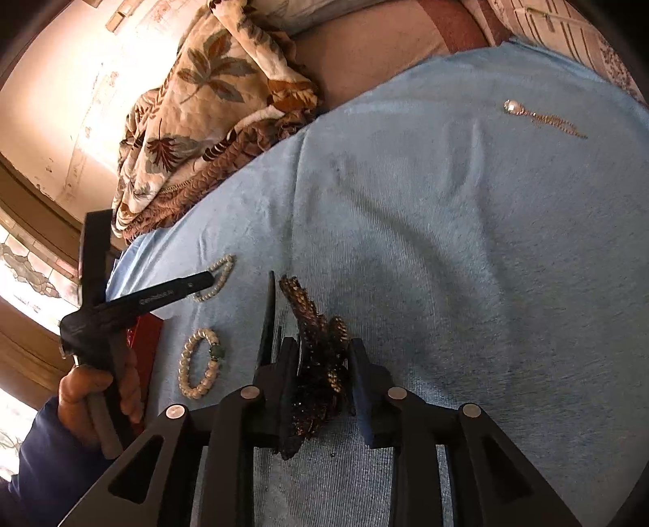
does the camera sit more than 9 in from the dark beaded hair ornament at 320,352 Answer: No.
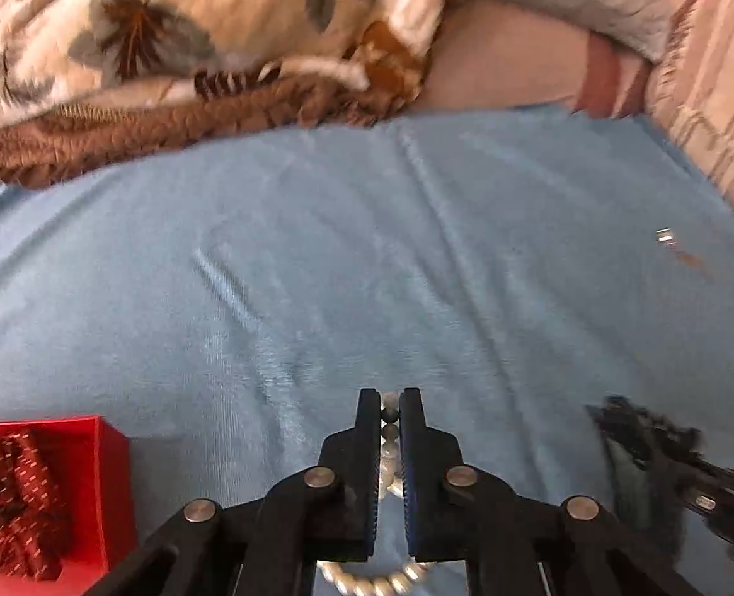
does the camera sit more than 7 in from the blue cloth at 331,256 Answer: Yes.
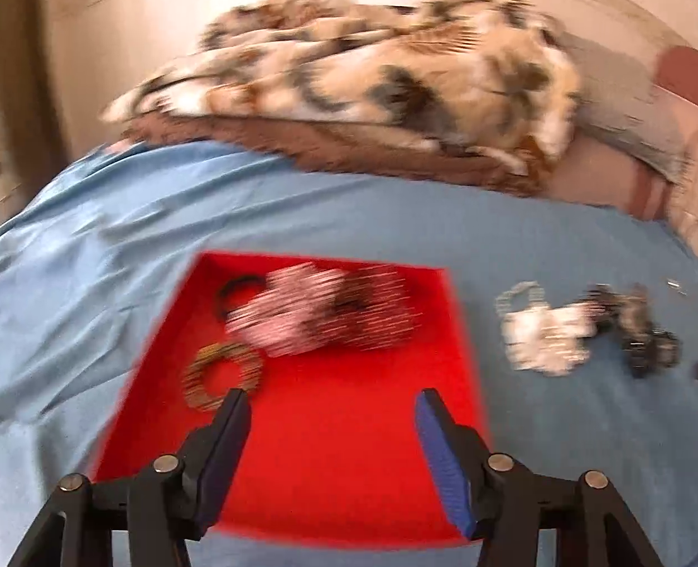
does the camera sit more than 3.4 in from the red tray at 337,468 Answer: Yes.
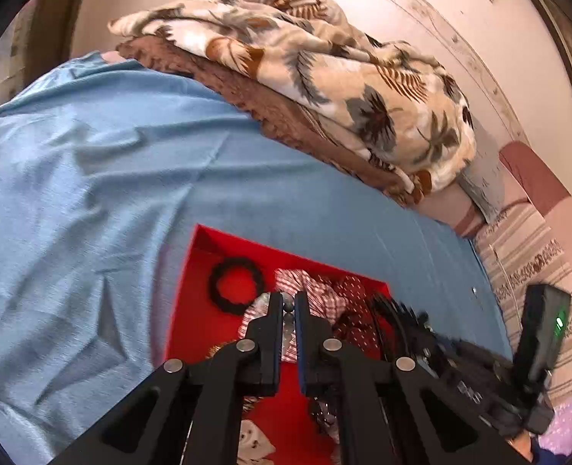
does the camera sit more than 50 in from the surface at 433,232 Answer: No.
